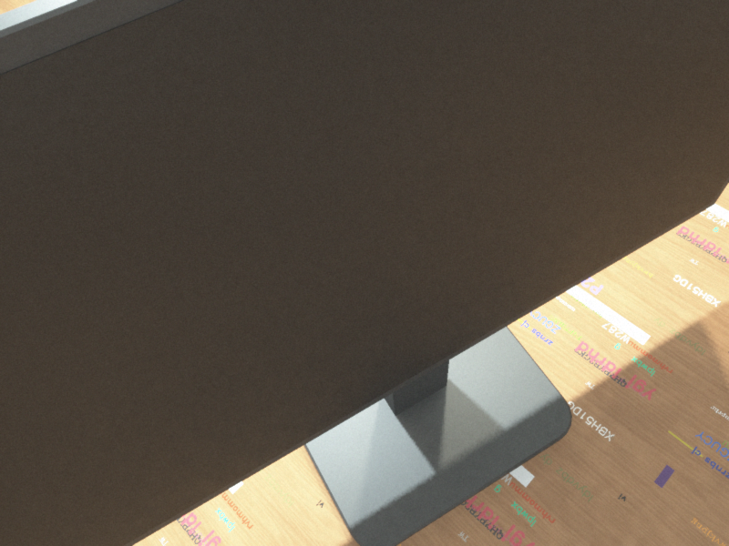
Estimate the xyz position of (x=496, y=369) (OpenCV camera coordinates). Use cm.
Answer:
(12.1, 8.8, 56.2)

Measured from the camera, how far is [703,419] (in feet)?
1.748

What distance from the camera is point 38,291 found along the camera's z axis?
0.662ft

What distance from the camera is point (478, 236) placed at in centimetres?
33.9

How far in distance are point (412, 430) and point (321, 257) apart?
30.9cm

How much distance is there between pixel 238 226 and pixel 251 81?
0.204 ft

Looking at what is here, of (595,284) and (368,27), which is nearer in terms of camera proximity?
(368,27)

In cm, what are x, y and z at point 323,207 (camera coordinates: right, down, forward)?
(-1.6, -2.7, 24.7)

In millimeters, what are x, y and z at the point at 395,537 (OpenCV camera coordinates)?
(25, 214, 495)

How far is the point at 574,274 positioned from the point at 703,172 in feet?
0.387

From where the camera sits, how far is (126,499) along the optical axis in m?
0.359

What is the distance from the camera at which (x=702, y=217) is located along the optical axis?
2.098 ft

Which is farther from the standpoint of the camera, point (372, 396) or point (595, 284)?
point (595, 284)

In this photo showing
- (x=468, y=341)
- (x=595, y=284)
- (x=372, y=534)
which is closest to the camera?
(x=468, y=341)

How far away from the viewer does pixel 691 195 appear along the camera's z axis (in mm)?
475

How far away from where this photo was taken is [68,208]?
183mm

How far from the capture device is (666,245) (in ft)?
2.052

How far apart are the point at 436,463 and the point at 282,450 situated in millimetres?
152

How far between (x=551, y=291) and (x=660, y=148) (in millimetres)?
140

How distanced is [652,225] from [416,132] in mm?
318

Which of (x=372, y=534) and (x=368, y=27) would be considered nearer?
(x=368, y=27)

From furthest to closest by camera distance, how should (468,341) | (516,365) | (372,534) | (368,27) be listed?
(516,365) → (372,534) → (468,341) → (368,27)

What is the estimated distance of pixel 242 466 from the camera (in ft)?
1.368
